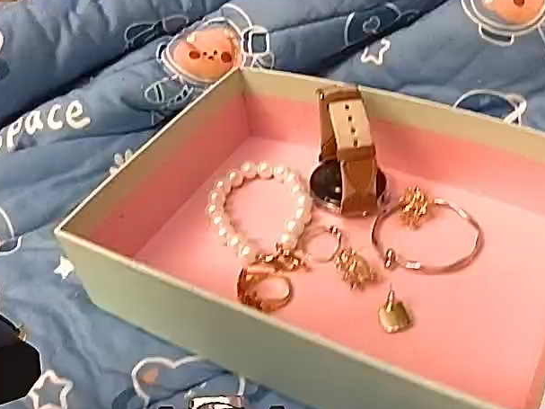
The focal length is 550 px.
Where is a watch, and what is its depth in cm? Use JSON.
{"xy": [346, 180], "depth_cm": 24.6}
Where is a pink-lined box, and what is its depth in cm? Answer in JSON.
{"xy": [336, 359], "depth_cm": 16.8}
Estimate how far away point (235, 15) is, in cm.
31.9
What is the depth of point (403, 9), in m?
0.30
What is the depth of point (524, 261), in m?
0.23
